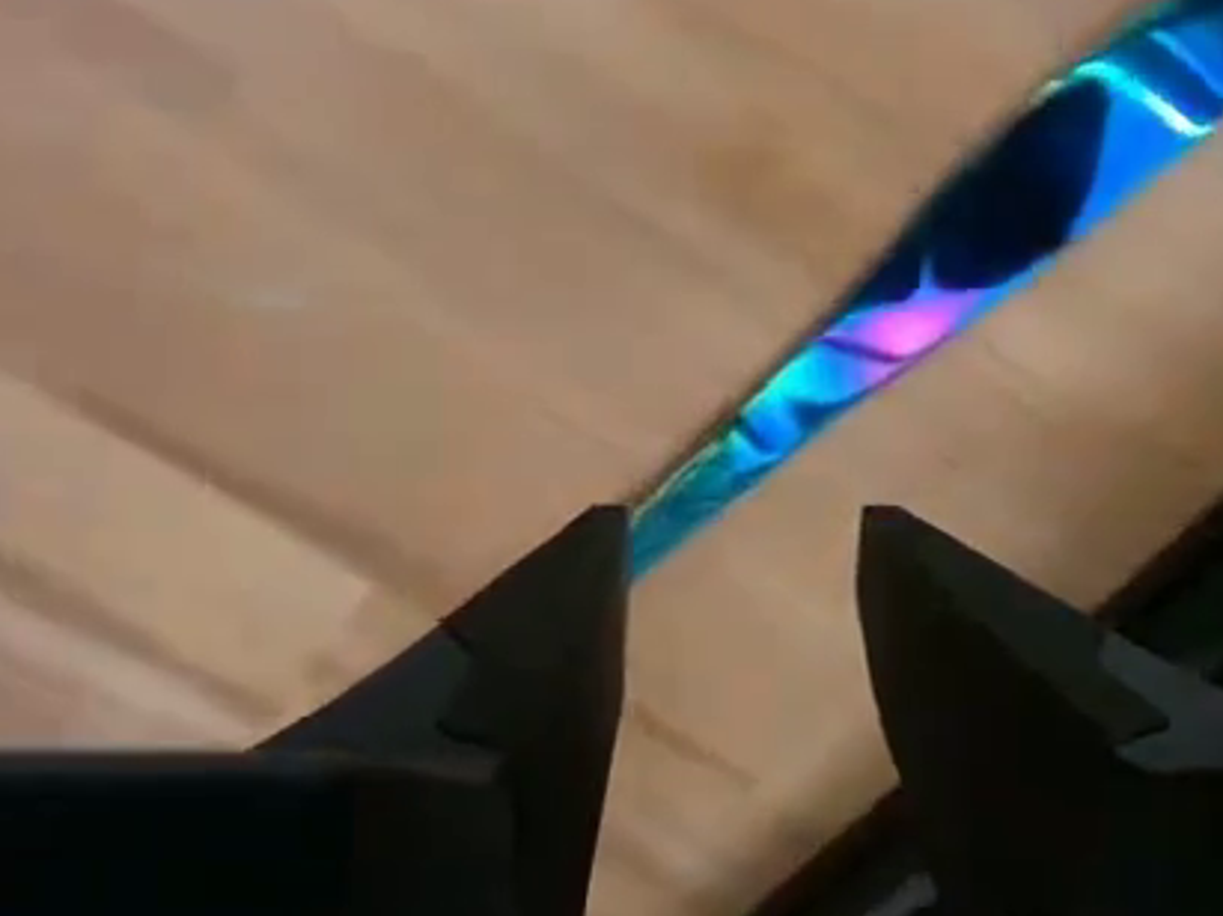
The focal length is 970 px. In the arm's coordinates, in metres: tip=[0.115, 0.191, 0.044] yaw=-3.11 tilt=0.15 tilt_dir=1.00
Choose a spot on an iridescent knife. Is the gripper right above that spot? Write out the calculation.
Iridescent knife: pixel (1069, 114)
Spot straight below the gripper: (780, 350)
Offset right in the image: about 0.040 m
Offset up in the image: about 0.039 m
Image right, in the arm's axes = (cos(yaw), sin(yaw)) = (cos(-3.11), sin(-3.11)) = (-1.000, -0.032)
Image up, in the arm's axes = (-sin(yaw), cos(yaw)) = (0.032, -1.000)
Move = offset right * image right + offset up * image up = 0.040 * (-1.000, -0.032) + 0.039 * (0.032, -1.000) = (-0.039, -0.040) m
New position = tip + move = (0.115, 0.191) + (-0.039, -0.040) = (0.076, 0.151) m
Length of the move = sqrt((-0.039)^2 + (-0.040)^2) = 0.056 m
Lined up (within 0.02 m)? 0.056 >= 0.02, so no
